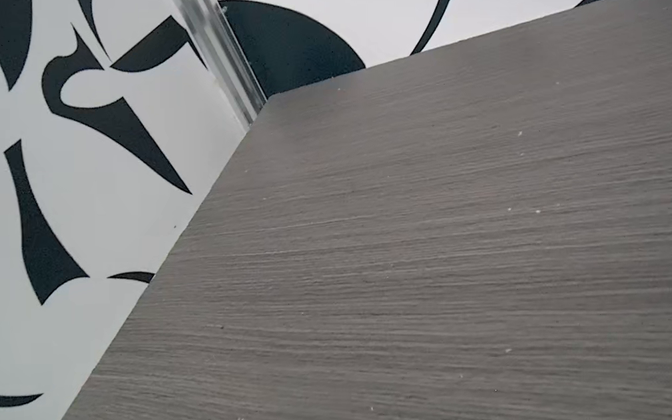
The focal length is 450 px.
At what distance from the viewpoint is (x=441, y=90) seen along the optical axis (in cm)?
40.2

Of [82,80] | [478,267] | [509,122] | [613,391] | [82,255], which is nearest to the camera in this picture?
[613,391]

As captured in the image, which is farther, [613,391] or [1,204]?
[1,204]

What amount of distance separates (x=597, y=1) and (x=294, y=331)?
369mm

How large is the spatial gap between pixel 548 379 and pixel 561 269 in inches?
2.27

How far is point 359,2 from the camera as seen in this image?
1.611 feet

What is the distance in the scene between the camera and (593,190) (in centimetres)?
24.8

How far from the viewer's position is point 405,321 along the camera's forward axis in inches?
9.06

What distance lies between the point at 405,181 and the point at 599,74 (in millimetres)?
150

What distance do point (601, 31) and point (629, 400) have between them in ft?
0.977

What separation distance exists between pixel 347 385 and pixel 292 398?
30 mm

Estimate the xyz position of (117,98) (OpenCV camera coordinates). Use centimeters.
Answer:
(-21.2, -9.9, 43.8)

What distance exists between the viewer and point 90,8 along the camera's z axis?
0.429 m

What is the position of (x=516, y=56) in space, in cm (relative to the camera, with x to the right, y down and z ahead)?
(15.1, -11.8, 39.2)

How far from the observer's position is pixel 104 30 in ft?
1.436

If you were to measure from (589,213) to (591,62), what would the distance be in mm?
157

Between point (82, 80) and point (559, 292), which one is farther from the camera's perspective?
point (82, 80)

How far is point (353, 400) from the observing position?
206 millimetres

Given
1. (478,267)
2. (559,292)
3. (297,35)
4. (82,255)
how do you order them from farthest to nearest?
1. (297,35)
2. (82,255)
3. (478,267)
4. (559,292)

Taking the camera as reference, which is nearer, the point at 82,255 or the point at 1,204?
the point at 1,204

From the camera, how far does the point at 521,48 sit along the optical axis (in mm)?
400

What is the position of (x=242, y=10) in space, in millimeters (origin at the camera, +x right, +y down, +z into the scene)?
(-108, -212, 534)

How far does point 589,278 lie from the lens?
0.682 feet
